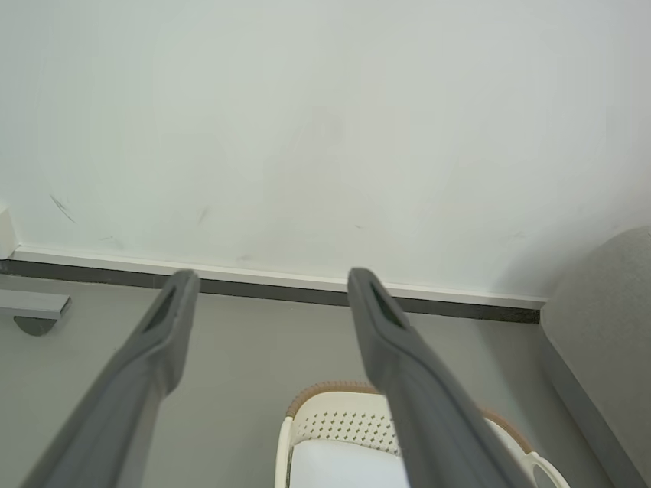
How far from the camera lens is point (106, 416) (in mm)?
58

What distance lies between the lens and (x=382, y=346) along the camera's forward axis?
3.31 inches

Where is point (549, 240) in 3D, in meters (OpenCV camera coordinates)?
(0.428, -0.006, 0.788)

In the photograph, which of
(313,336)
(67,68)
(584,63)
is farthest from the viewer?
(313,336)

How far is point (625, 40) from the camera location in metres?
0.59

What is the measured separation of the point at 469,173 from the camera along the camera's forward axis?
68.7 cm

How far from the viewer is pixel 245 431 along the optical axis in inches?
21.81

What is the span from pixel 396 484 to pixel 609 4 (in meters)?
0.71

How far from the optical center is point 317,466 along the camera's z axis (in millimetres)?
475

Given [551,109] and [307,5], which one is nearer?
[307,5]

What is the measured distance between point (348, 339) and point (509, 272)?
1.182 feet

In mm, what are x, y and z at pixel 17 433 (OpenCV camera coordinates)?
(-442, 277, 463)

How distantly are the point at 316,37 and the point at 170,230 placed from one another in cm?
41.5

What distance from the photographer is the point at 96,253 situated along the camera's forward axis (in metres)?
0.69

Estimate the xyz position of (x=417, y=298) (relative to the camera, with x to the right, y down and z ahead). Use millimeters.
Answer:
(191, 116, 830)

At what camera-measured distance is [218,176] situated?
633 millimetres

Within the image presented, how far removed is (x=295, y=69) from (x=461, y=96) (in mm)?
258

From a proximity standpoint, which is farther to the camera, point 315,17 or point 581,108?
point 581,108

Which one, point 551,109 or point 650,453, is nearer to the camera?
point 650,453

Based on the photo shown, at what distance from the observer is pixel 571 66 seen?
1.981ft

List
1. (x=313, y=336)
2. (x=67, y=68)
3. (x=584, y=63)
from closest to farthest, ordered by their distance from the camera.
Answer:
(x=67, y=68), (x=584, y=63), (x=313, y=336)

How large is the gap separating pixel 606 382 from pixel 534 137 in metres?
0.39

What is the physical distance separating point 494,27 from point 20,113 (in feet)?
2.40
